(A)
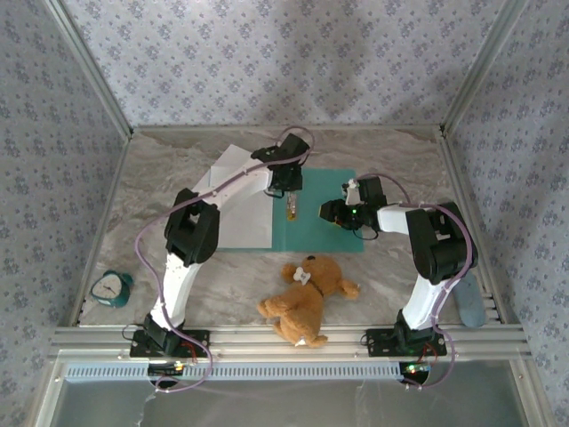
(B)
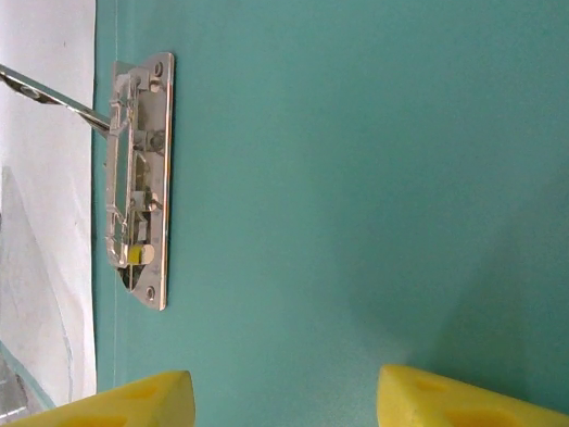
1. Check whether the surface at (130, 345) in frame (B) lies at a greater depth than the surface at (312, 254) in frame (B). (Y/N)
Y.
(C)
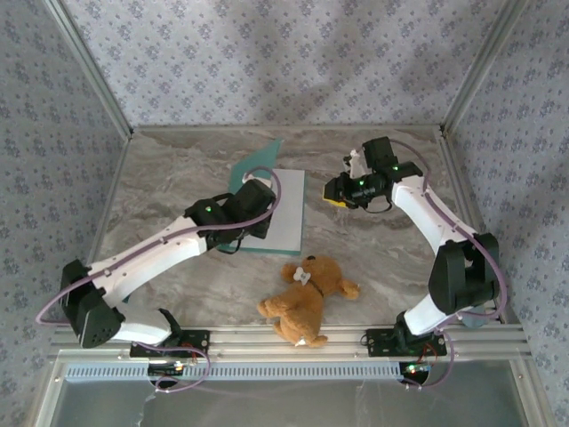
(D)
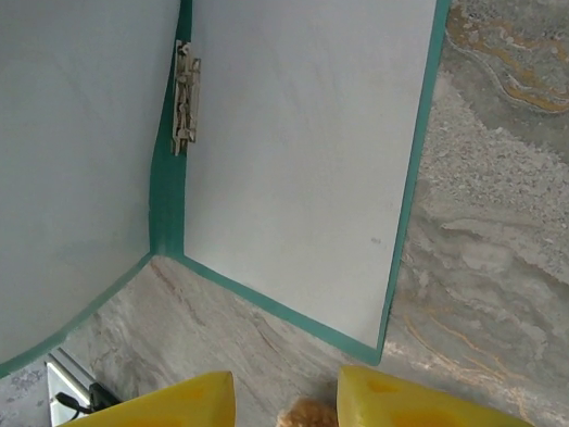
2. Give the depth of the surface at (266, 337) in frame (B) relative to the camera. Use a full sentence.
The surface at (266, 337) in frame (B) is at a depth of 0.125 m.
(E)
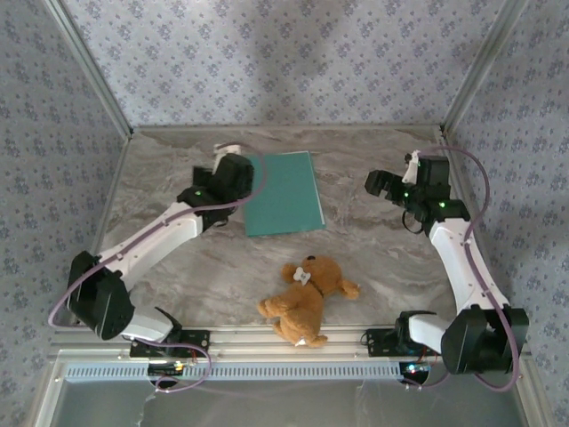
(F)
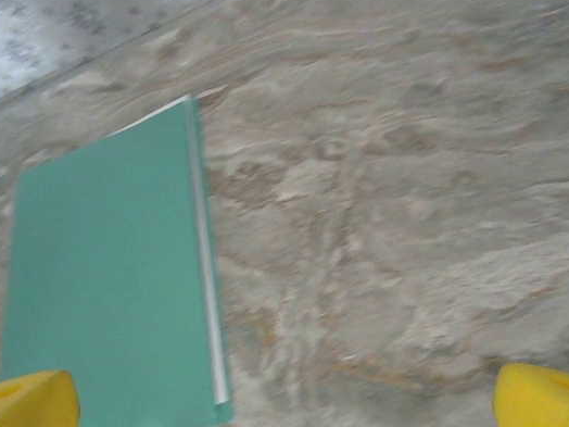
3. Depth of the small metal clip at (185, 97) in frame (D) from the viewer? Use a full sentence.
The distance from the camera to the small metal clip at (185, 97) in frame (D) comes out to 0.376 m.
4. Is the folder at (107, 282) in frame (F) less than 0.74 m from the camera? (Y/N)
Y.
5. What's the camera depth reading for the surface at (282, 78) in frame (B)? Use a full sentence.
From the look of it, the surface at (282, 78) in frame (B) is 0.119 m from the camera.
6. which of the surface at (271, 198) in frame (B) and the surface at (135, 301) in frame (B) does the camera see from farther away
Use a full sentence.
From the camera's viewpoint, the farther of the surface at (271, 198) in frame (B) and the surface at (135, 301) in frame (B) is the surface at (135, 301) in frame (B).
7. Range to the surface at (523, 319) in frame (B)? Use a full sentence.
The surface at (523, 319) in frame (B) sits 0.076 m from the camera.
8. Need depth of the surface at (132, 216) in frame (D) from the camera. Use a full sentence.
Measured from the camera, the surface at (132, 216) in frame (D) is 0.376 m away.
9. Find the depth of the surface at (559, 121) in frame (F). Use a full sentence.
The camera is separated from the surface at (559, 121) in frame (F) by 0.277 m.
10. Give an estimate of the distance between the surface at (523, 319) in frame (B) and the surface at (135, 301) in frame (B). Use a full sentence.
The surface at (523, 319) in frame (B) and the surface at (135, 301) in frame (B) are 0.157 m apart.
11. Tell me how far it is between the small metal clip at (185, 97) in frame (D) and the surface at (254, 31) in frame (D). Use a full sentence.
The straight-line distance between the small metal clip at (185, 97) in frame (D) and the surface at (254, 31) in frame (D) is 0.095 m.
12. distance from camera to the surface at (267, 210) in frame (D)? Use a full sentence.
The distance from the camera to the surface at (267, 210) in frame (D) is 0.324 m.
